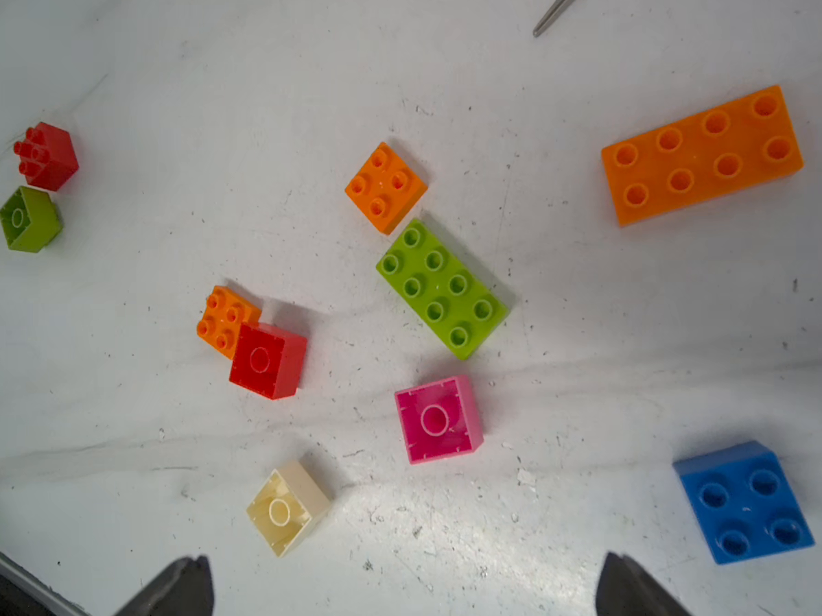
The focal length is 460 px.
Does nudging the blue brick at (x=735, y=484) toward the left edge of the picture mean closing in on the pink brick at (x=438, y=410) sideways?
Yes
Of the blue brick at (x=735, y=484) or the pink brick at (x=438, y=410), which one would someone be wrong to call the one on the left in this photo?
The blue brick
